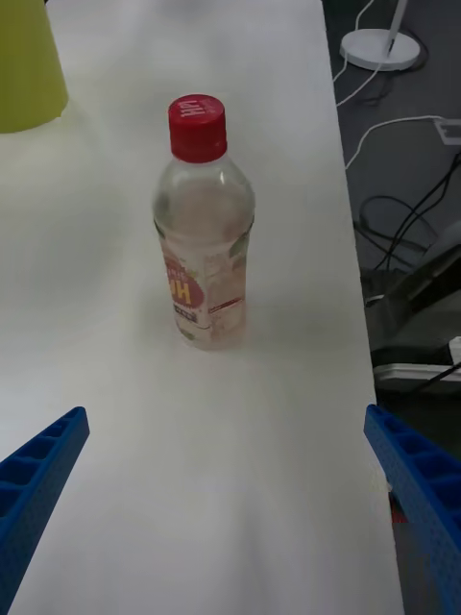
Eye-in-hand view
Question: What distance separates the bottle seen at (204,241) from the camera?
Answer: 9.2 inches.

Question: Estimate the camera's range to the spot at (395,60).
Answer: 83.3 inches.

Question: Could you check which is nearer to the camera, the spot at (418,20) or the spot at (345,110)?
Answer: The spot at (345,110).

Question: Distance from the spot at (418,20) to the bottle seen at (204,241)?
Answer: 127.0 inches.

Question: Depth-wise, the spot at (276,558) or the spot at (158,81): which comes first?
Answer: The spot at (276,558).

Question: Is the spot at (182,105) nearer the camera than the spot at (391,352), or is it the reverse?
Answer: The spot at (182,105).

